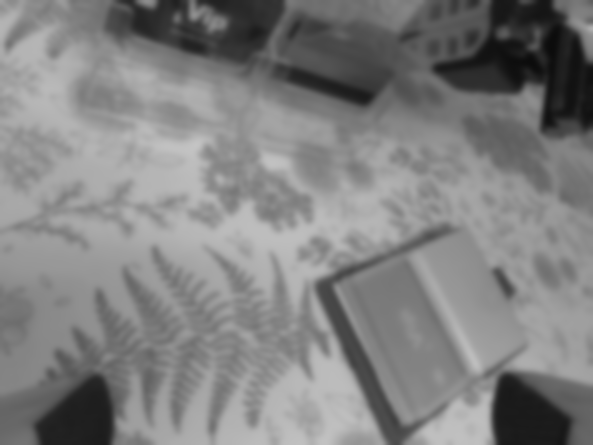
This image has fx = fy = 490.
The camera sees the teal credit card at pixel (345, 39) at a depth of 12.3 inches.
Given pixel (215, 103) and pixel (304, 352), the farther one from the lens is pixel (215, 103).
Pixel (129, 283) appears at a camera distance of 9.6 inches.
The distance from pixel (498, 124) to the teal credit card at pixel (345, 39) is 11.9 inches.
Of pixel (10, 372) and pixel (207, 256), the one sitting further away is pixel (207, 256).
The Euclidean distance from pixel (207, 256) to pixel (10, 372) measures 4.3 inches.
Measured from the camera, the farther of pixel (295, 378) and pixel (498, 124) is pixel (498, 124).
